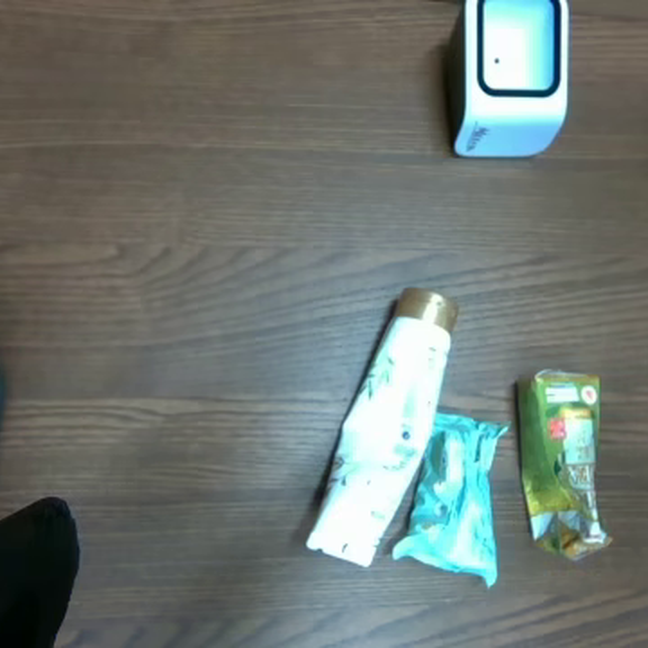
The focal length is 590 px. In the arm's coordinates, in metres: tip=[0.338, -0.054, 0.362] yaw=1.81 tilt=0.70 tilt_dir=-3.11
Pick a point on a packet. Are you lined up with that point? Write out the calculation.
Packet: at (449, 540)
Spot straight below the gripper: (287, 473)
Gap right in the picture ≈ 0.117 m
Gap up in the picture ≈ -0.046 m
Picture right, in the arm's axes = (cos(yaw), sin(yaw)) = (cos(1.81), sin(1.81)) = (-0.237, 0.972)
Picture up, in the arm's axes = (-sin(yaw), cos(yaw)) = (-0.972, -0.237)
Move = gap right × picture right + gap up × picture up = 0.117 × (-0.237, 0.972) + (-0.046) × (-0.972, -0.237) = (0.017, 0.125) m
New position = tip + move = (0.338, -0.054) + (0.017, 0.125) = (0.355, 0.071) m
Length of the move = √(0.017² + 0.125²) = 0.126 m
Lined up (within 0.02 m)? 0.126 ≥ 0.02, so no
